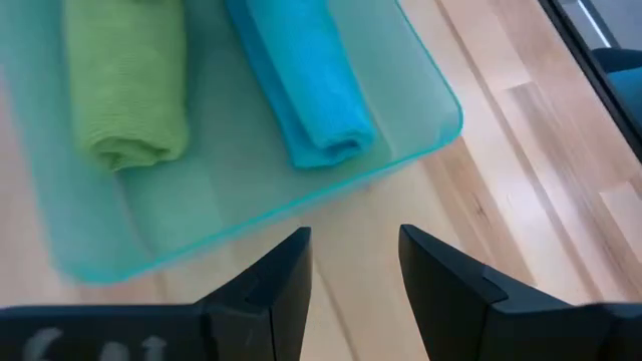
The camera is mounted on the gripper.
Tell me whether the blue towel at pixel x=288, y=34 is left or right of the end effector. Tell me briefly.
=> Left, judging by the image.
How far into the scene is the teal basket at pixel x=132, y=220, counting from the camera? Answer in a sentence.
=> The camera is 18.5 centimeters from the teal basket at pixel x=132, y=220.
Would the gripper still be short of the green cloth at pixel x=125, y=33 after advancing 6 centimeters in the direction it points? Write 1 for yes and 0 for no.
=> 1
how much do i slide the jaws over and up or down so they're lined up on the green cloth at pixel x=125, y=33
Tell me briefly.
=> Shift it 11.0 centimeters to the left and 7.1 centimeters up.
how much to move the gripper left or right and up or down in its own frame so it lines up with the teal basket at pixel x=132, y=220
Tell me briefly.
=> It's 12.0 centimeters to the left and 2.7 centimeters down.
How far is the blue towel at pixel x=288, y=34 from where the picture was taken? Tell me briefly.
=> Estimated at 18.3 centimeters.
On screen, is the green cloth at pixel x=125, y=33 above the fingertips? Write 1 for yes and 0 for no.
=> 1.
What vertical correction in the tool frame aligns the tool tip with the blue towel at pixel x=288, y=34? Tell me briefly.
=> Around 7.2 centimeters up, I think.
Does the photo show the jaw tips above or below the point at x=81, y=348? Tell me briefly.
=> The jaw tips appear above the point at x=81, y=348 in the photo.
